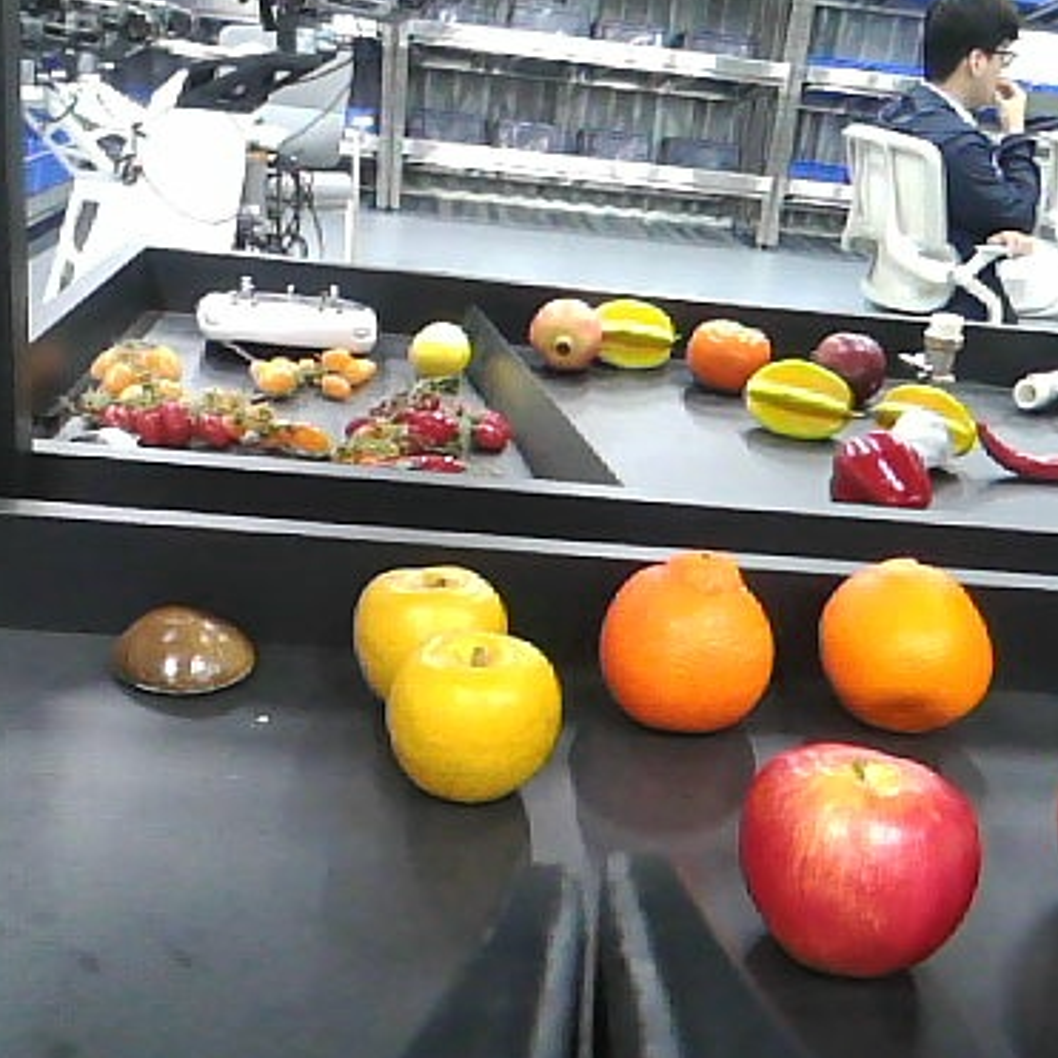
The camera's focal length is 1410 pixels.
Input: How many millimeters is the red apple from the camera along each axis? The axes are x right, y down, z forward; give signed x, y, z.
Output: [99, 88, 551]
